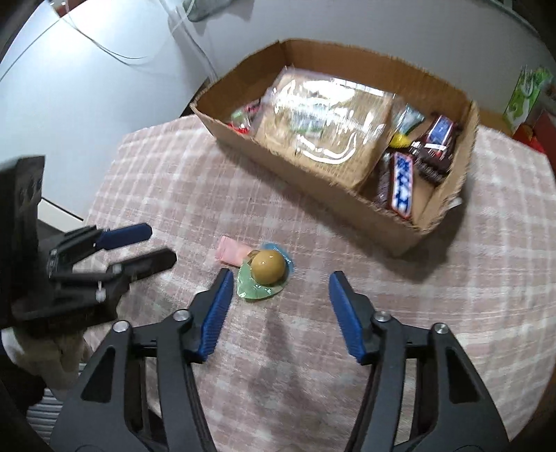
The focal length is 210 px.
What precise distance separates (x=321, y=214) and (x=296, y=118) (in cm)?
8.2

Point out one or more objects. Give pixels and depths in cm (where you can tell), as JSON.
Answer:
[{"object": "small pink packet", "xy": [231, 250], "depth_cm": 18.1}, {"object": "green-and-white carton", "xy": [526, 99]}, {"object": "blue-and-white bar", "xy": [403, 185], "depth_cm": 13.9}, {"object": "green snack cup", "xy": [262, 283], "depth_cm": 16.5}, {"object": "cardboard box", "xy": [312, 181]}, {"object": "pink plaid tablecloth", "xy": [347, 375], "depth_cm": 12.3}]

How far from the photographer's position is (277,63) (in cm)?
24.4

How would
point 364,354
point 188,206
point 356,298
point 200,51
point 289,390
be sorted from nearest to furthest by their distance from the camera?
point 364,354
point 356,298
point 289,390
point 188,206
point 200,51

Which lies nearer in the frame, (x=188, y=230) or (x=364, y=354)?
(x=364, y=354)

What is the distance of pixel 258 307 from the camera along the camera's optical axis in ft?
0.54

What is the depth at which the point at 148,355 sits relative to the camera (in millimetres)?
59

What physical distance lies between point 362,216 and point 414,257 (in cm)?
6.5

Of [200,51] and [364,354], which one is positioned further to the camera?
[200,51]

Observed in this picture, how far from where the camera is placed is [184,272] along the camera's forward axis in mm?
196

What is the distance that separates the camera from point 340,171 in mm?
144

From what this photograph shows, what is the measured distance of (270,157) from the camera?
0.15m

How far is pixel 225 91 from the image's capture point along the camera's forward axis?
224 mm

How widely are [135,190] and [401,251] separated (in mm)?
345

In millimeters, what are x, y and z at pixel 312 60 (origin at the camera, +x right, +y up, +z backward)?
(44, 211, -225)

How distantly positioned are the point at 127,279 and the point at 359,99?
0.20 m

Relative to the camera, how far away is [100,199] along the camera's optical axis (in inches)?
12.14

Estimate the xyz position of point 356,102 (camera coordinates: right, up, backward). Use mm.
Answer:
(57, 87, -135)
